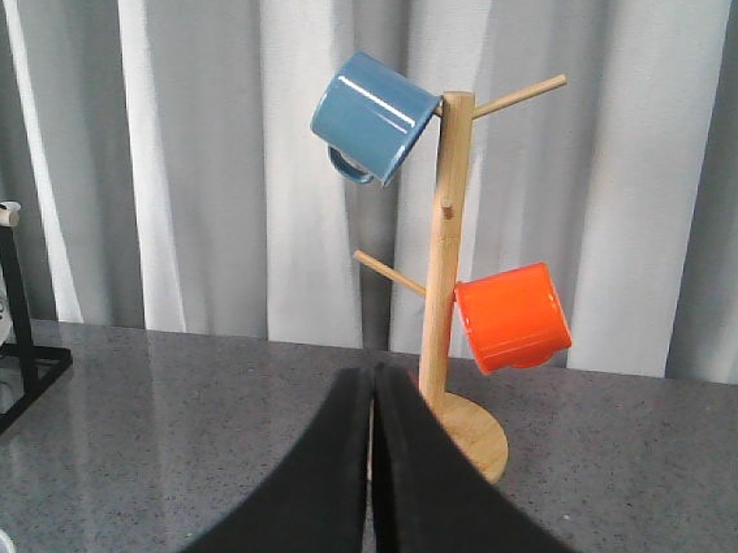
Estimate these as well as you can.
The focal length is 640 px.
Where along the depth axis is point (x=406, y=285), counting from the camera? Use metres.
0.490 m
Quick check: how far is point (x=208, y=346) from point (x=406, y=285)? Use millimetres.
281 mm
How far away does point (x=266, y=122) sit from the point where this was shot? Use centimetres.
61.7 cm
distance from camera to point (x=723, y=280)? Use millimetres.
618 mm
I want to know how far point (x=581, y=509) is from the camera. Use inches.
19.1 in
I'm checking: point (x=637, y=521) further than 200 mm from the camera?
yes
